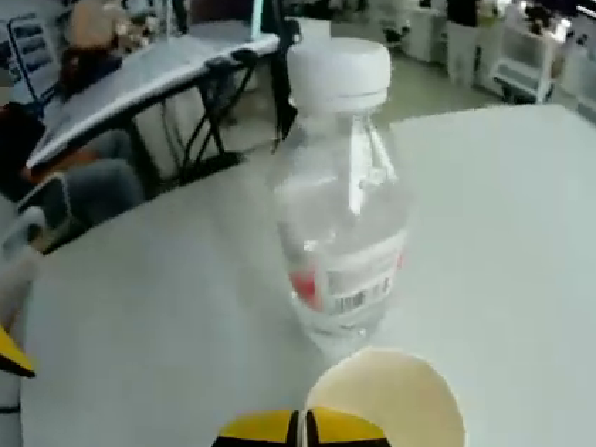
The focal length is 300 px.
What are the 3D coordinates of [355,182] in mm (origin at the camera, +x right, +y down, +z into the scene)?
(19, -14, 97)

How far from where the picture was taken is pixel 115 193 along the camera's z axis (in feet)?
3.365

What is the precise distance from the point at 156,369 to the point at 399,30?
4199 mm

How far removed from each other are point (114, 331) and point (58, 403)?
0.091 m

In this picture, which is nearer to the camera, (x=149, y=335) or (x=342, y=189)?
(x=342, y=189)

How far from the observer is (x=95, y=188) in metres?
0.963

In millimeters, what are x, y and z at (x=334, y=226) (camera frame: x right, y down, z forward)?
(12, 1, 102)

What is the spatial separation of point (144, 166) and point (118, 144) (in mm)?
297

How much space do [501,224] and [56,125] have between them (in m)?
0.491

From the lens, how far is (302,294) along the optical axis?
13.6 cm

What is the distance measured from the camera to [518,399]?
140mm

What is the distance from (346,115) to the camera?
0.086m

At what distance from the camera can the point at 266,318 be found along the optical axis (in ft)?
0.691

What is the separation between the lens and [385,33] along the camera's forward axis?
3.310m

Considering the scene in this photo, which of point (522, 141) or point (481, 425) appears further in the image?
point (522, 141)

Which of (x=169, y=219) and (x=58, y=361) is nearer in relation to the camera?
(x=58, y=361)

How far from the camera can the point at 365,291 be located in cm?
12.8
